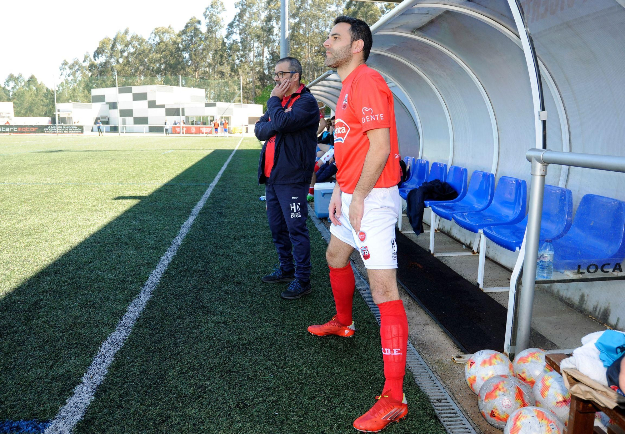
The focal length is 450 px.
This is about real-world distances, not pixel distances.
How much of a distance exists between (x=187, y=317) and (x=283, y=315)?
0.75 meters

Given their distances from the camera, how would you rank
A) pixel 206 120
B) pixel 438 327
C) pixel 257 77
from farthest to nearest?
pixel 257 77
pixel 206 120
pixel 438 327

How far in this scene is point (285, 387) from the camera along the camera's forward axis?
8.64 ft

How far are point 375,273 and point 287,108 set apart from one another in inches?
74.4

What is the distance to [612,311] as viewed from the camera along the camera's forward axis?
135 inches

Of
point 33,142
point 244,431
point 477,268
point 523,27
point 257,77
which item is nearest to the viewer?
point 244,431

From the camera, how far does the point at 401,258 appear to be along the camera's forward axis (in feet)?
17.1

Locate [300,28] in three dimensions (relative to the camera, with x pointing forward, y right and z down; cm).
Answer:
(5791, -153, -2403)

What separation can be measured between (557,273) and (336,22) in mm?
2136

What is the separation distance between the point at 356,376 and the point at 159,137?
40.8m

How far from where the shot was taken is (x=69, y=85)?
50250mm

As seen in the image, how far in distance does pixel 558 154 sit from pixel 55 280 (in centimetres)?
430

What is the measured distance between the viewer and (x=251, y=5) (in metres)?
66.7

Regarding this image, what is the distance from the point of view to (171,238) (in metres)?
5.89

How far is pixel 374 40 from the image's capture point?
228 inches

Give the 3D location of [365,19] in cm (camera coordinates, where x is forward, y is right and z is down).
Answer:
(4994, 585, -2172)

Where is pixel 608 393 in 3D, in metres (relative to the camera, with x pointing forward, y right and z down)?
(1.55, 1.01, 0.60)

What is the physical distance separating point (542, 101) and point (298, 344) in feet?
7.40

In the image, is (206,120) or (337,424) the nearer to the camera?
(337,424)

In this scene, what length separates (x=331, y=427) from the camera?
230 centimetres

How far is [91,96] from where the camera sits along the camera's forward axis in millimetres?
51406

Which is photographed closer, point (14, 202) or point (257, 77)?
point (14, 202)

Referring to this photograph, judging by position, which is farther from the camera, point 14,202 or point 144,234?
point 14,202
